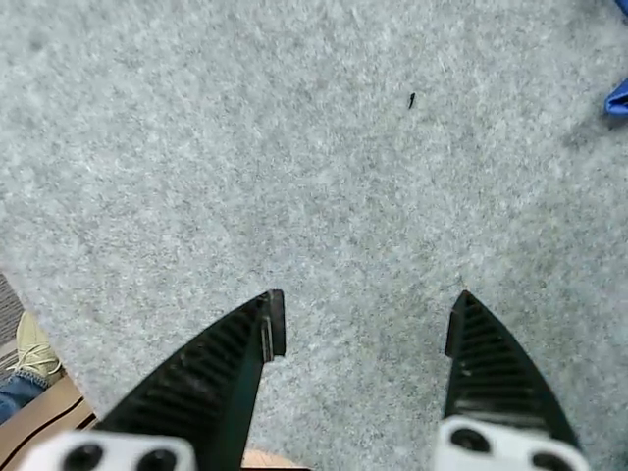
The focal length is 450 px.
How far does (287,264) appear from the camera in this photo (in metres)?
0.228

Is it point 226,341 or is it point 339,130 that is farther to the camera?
point 339,130

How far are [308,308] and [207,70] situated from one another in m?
0.128

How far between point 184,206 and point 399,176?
10.8cm

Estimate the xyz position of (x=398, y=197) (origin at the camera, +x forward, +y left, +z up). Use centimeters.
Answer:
(22.1, -4.8, 1.7)

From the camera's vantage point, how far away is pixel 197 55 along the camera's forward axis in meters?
0.214

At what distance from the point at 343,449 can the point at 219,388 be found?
0.541 feet

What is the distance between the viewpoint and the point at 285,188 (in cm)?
22.2

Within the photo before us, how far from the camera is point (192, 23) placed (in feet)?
0.695

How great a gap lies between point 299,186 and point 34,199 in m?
0.136

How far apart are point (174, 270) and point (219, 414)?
151 mm

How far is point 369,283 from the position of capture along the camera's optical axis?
0.227 metres

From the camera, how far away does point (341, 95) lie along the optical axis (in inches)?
8.35

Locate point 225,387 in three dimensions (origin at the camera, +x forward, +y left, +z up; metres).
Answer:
(0.095, 0.016, -0.033)

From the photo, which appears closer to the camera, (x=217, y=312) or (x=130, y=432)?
(x=130, y=432)

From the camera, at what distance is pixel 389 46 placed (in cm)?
21.1

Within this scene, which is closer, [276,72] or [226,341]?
[226,341]

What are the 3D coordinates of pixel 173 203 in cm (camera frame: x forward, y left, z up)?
(22.6, 6.5, 1.4)

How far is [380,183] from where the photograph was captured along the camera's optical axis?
22.0 cm

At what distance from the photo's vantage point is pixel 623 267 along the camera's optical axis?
0.218m

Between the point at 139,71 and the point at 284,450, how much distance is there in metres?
0.206
